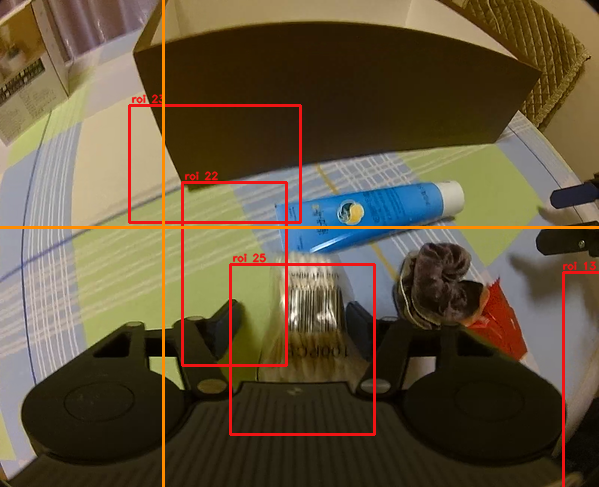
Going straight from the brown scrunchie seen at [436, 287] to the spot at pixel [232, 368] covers 0.126 m.
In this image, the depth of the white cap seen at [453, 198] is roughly 0.180 m.
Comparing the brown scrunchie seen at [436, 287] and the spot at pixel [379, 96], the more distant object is the spot at pixel [379, 96].
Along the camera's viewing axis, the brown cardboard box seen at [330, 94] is 0.158 m out.
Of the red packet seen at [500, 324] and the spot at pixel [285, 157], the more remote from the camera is the spot at pixel [285, 157].
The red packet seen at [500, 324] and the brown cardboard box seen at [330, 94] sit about 0.183 m from each other.
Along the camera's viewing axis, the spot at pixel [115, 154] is 0.219 m out.
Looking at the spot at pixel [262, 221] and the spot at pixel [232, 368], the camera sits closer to the spot at pixel [232, 368].
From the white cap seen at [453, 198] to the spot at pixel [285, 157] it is 0.129 m.
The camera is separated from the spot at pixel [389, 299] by 0.171 m.
